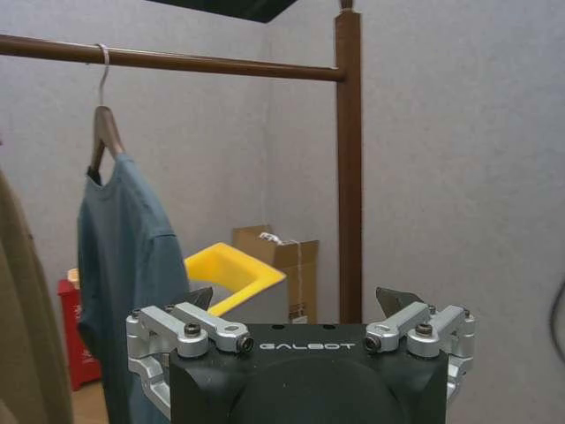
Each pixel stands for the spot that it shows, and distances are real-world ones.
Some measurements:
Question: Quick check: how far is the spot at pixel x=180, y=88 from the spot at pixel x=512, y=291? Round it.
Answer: Approximately 203 cm.

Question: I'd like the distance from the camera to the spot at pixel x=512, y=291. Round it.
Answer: Estimated at 111 cm.

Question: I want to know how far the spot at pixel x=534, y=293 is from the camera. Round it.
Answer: Close to 107 cm.

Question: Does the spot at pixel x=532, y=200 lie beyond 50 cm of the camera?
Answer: yep

